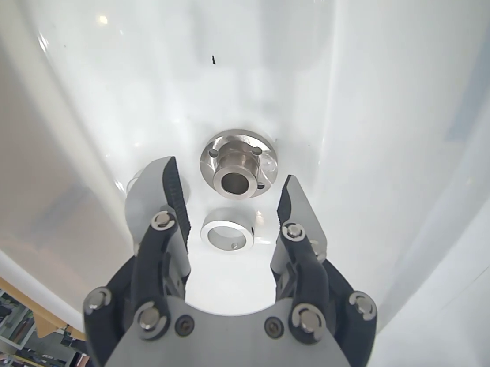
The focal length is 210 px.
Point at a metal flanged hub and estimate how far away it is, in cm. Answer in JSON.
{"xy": [238, 166], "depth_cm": 13.3}
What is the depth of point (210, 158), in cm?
14.9
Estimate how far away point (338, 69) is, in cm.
11.4
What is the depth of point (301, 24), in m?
0.10
